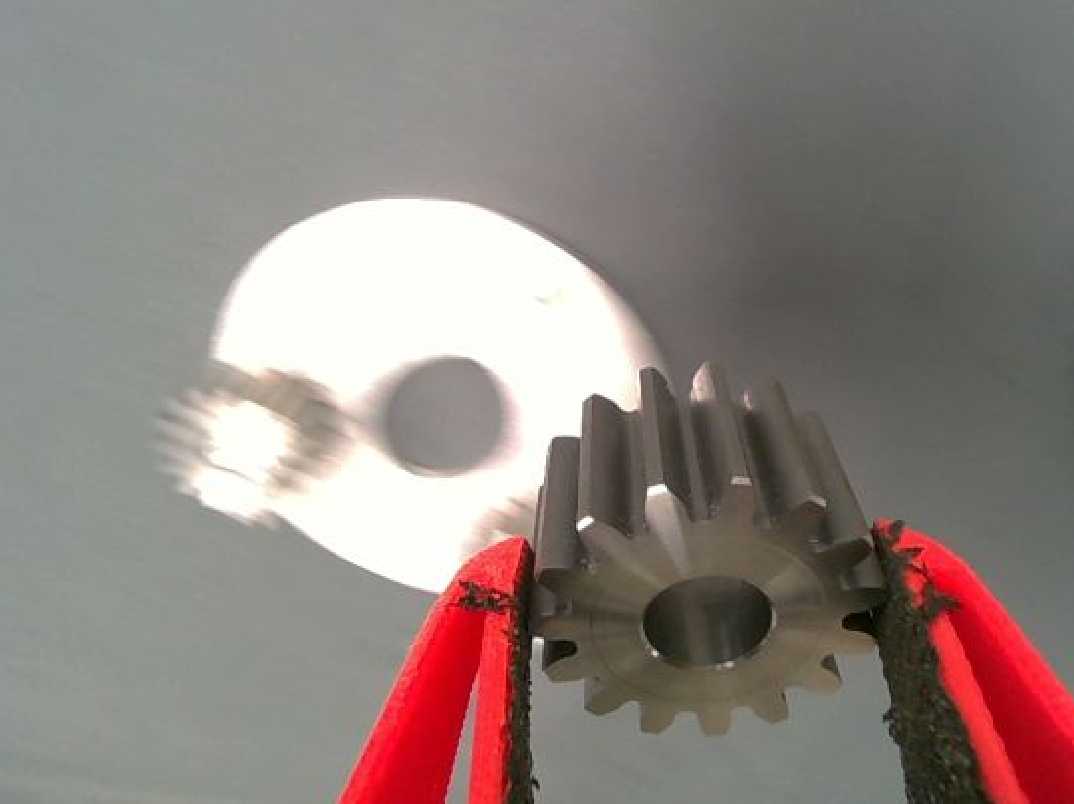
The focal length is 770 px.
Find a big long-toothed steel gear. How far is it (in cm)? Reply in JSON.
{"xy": [703, 558], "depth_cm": 8.4}
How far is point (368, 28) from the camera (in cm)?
20.6
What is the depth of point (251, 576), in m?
0.271
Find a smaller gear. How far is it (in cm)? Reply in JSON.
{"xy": [251, 437], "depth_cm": 21.9}
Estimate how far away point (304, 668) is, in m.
0.286
